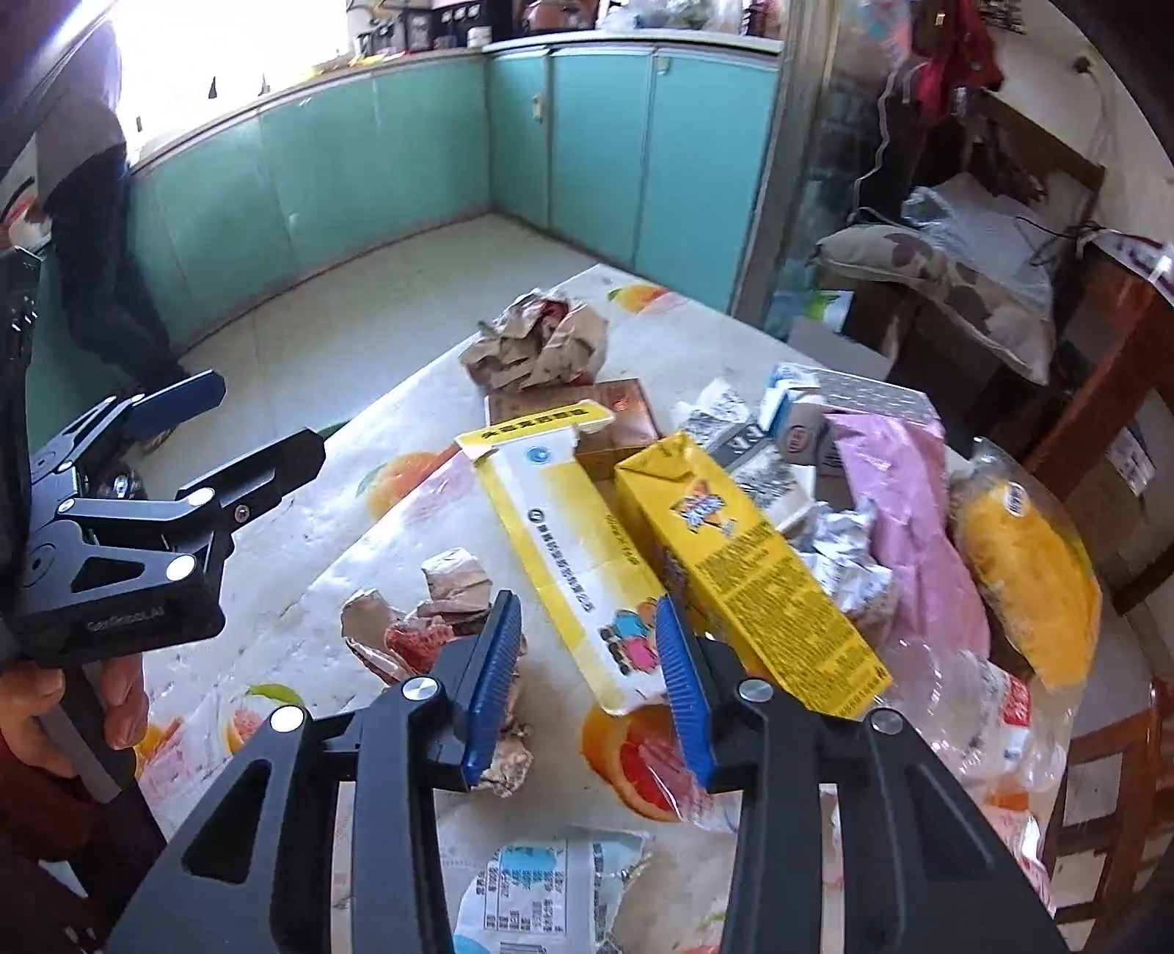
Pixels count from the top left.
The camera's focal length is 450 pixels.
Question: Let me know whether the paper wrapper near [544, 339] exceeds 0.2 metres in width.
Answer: no

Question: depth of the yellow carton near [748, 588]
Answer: about 0.145 metres

